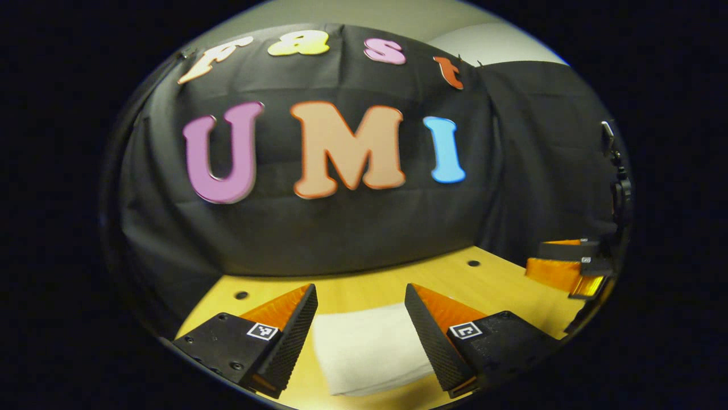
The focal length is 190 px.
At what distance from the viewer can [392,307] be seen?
411 millimetres

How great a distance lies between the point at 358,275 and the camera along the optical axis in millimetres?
587

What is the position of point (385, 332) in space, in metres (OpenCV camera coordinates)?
(0.049, 0.309, 0.316)

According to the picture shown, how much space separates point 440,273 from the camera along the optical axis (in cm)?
55.2

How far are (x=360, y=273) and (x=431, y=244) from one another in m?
0.30

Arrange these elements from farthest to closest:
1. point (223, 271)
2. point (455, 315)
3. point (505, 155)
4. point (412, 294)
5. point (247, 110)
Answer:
1. point (505, 155)
2. point (223, 271)
3. point (247, 110)
4. point (412, 294)
5. point (455, 315)

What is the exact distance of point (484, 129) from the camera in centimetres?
61.5

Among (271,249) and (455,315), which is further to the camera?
(271,249)

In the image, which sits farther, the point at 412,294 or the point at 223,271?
the point at 223,271

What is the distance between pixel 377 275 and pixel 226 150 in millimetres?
651

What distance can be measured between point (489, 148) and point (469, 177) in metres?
0.22

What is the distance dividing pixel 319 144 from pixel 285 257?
0.41 meters

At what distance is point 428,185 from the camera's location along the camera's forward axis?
1.975ft

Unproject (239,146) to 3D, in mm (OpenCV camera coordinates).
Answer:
(-341, -195, 388)

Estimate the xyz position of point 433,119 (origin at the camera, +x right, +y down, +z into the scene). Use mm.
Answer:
(255, -373, 555)

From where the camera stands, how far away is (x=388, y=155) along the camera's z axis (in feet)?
1.78

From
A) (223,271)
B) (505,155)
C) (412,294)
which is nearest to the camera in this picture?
(412,294)

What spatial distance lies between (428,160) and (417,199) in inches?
6.42

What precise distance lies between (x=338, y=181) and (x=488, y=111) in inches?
32.38

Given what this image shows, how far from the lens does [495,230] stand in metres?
0.74

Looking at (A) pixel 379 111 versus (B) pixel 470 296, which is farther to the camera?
(A) pixel 379 111

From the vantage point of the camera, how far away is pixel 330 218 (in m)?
0.54

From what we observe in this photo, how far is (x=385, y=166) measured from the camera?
1.800 feet
